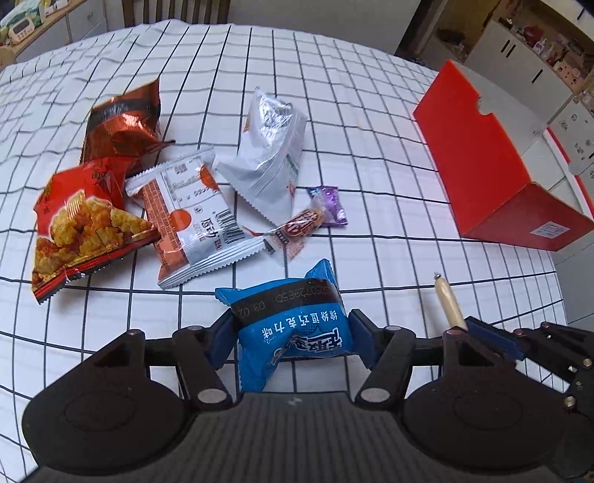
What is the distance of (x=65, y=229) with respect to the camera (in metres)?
0.12

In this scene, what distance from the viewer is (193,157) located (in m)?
0.18

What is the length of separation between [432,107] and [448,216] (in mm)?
139

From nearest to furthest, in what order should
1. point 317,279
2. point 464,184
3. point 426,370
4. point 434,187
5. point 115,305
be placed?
point 317,279, point 115,305, point 426,370, point 464,184, point 434,187

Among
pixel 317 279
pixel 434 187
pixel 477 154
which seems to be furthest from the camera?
pixel 434 187

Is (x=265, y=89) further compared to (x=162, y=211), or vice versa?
(x=265, y=89)

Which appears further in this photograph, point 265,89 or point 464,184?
point 265,89

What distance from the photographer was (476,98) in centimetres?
20.1

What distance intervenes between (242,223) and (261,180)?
0.114 ft

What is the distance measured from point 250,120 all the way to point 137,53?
0.25m

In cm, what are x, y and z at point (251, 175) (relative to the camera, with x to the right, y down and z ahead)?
(-2.7, -4.7, 17.5)

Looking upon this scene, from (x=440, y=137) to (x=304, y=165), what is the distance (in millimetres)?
169

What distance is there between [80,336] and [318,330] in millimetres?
154

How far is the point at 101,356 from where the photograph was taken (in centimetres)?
7.0

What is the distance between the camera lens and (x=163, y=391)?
58 millimetres

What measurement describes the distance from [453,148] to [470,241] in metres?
0.10

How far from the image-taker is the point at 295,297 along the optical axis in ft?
0.39

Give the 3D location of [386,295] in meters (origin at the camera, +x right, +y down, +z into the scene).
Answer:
(0.068, 0.035, 0.194)

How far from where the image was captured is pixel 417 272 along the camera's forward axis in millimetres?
209

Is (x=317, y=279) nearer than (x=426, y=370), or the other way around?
(x=317, y=279)

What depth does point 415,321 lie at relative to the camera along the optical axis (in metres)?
0.19

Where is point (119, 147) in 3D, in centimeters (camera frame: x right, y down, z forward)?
(-12.4, -7.1, 15.9)

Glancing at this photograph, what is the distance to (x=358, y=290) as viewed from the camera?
0.630 ft
